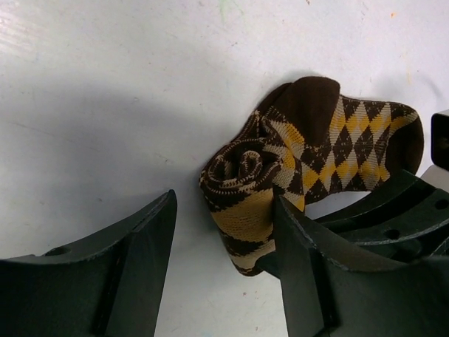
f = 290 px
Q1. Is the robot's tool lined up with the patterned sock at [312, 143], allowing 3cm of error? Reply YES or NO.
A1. NO.

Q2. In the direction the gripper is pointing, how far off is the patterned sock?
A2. 5.2cm.

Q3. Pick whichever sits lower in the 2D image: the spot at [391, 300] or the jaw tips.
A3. The spot at [391, 300].

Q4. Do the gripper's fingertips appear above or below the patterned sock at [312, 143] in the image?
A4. Below.

